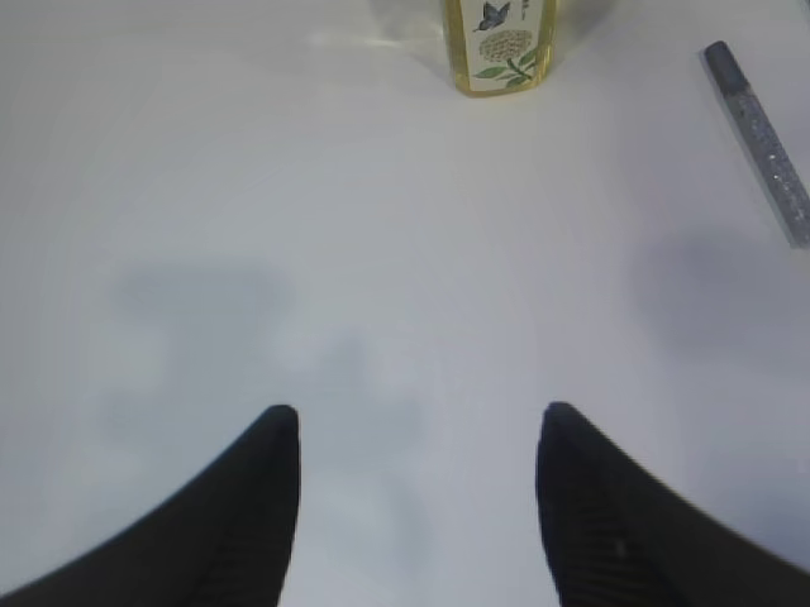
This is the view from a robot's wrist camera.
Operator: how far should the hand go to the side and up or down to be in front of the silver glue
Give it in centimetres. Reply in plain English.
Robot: Aligning the claw with the silver glue in the gripper frame takes 19.3 centimeters to the right and 2.8 centimeters up.
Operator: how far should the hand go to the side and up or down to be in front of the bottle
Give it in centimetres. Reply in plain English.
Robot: Aligning the claw with the bottle in the gripper frame takes 4.8 centimeters to the right and 7.2 centimeters up.
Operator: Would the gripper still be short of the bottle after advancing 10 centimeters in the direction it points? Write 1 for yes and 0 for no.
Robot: 1
